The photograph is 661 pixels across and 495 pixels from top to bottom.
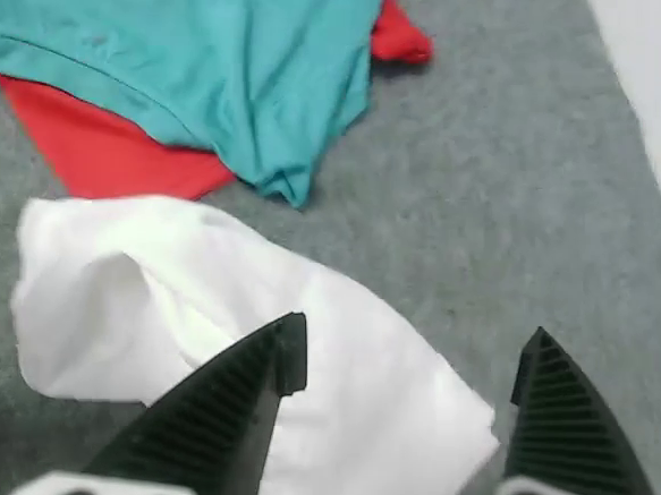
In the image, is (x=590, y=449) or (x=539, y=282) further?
(x=539, y=282)

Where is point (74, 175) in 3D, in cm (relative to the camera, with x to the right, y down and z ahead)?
(-13.8, -3.9, 27.9)

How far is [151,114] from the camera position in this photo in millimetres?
287

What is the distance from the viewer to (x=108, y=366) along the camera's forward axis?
251mm

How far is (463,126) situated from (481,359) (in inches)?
6.31

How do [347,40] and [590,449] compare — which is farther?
[347,40]

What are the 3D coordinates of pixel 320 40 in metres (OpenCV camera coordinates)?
(-0.006, -0.128, 0.316)

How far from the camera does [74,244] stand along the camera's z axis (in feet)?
0.789

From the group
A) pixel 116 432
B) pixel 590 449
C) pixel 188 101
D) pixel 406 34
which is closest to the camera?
pixel 590 449

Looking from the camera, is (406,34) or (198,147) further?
(406,34)

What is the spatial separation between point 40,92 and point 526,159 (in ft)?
1.019

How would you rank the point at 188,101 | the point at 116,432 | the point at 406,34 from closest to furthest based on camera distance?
the point at 116,432, the point at 188,101, the point at 406,34

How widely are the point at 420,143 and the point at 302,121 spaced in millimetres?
89

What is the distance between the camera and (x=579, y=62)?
0.406 meters

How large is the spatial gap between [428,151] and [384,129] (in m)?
0.033

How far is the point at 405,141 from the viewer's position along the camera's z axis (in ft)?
1.123

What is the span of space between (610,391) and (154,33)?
0.365 metres

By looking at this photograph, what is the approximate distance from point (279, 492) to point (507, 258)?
203 millimetres

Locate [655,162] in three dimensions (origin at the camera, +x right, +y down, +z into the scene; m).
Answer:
(0.259, -0.068, 0.404)

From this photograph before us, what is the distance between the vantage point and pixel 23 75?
0.885ft

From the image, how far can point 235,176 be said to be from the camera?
0.301m

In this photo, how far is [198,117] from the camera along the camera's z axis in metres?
0.288

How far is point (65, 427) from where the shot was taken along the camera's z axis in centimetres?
25.2
